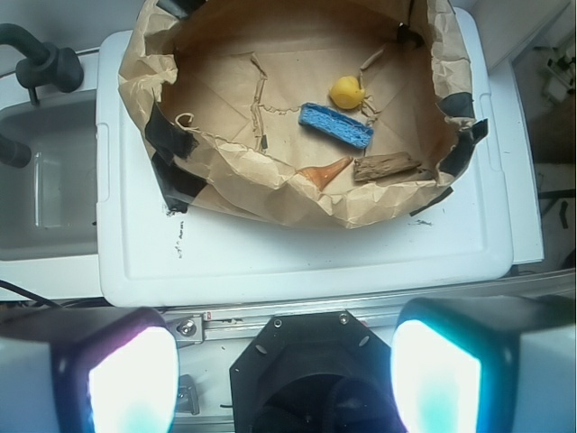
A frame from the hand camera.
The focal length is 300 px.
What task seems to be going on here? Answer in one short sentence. A gripper seems to be positioned to pick up or sort small items in a paper-lined area.
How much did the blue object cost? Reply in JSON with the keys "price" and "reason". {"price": null, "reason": "The photo doesn't show what the blue object cost."}
How far off is point 277,74 from whoever took this picture? Close to 27.9 centimetres.
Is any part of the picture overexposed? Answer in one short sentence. Yes, the glowing areas at the lower left and lower right are washed out to white.
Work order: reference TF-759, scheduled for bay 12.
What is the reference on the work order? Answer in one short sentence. The work order reference is TF-759.
